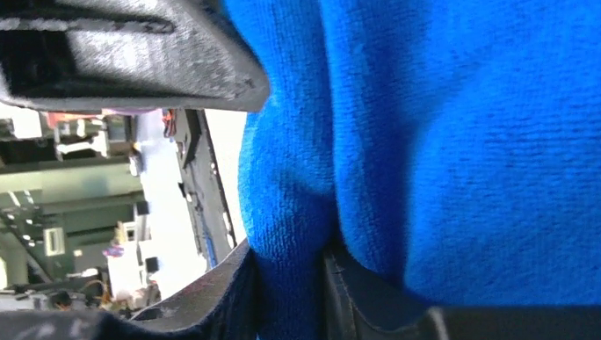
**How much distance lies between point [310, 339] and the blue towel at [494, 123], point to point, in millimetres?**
87 millimetres.

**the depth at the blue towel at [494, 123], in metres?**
0.084 metres.

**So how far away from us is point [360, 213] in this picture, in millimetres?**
111 millimetres.

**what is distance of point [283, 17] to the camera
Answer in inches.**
4.2 inches.

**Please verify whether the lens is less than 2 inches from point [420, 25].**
No.

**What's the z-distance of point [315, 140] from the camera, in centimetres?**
11.4 centimetres.

